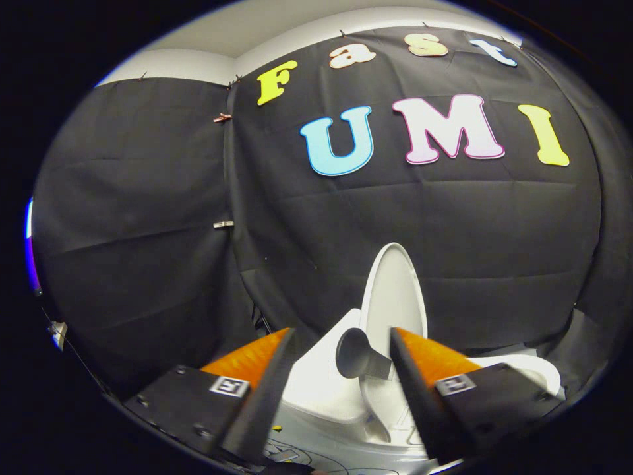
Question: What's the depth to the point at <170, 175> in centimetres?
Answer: 87 cm

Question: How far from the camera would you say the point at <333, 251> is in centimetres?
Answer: 88 cm

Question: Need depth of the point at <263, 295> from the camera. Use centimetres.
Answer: 116 cm

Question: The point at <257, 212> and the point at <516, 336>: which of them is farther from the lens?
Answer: The point at <257, 212>

